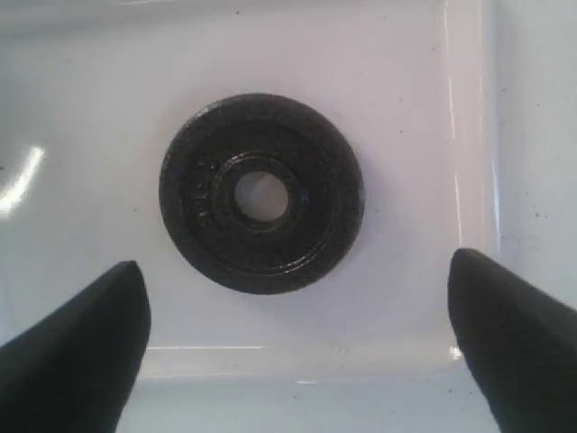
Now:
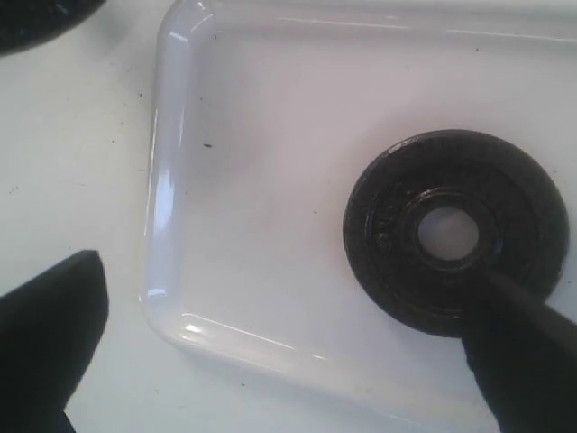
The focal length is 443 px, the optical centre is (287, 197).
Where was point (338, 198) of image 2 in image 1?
[150, 190]
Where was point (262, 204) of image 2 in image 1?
[70, 208]
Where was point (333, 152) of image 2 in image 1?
[136, 142]
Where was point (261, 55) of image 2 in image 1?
[41, 45]
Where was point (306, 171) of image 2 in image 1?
[113, 167]
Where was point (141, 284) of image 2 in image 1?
out of view
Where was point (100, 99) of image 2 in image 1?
out of view
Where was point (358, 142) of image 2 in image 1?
[160, 129]
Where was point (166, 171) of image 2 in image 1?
out of view
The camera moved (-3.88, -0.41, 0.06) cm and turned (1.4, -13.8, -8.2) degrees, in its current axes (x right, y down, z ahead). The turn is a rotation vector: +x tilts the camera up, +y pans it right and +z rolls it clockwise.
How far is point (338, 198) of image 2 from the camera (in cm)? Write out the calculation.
In image 1: (150, 190)
Lens distortion: small
Without the rotation = (150, 190) rotated by (-1.4, 13.8, 8.2) degrees = (262, 190)
Parallax in x = 262 - 338 = -76 px
Pixels from centre = 262 - 287 = -25 px
Depth = (focal length × move right - pixels from centre × move ahead) / parallax = (443 × (-3.88) - (-25) × 0.06) / (-76) = (-1718.84 - (-1.5)) / (-76) = -1717.34 / (-76) = 22.6 cm
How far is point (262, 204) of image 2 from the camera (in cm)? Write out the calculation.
In image 1: (70, 208)
Lens distortion: small
Without the rotation = (70, 208) rotated by (-1.4, 13.8, 8.2) degrees = (190, 196)
Parallax in x = 190 - 262 = -72 px
Pixels from centre = 190 - 287 = -97 px
Depth = (focal length × move right - pixels from centre × move ahead) / parallax = (443 × (-3.88) - (-97) × 0.06) / (-72) = (-1718.84 - (-5.82)) / (-72) = -1713.02 / (-72) = 23.8 cm
